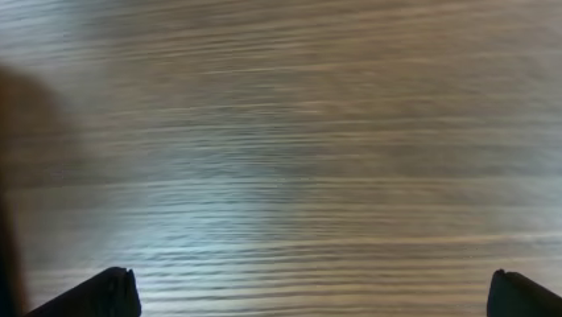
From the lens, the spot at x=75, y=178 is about 20.9 cm away.
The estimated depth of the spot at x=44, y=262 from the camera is 23.3 cm.
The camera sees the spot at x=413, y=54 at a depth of 15.6 cm.
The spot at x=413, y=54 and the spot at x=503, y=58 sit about 3.3 cm from each other.
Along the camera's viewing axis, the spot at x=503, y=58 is 15.0 cm out.
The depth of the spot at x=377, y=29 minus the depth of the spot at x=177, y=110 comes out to -2.9 cm.
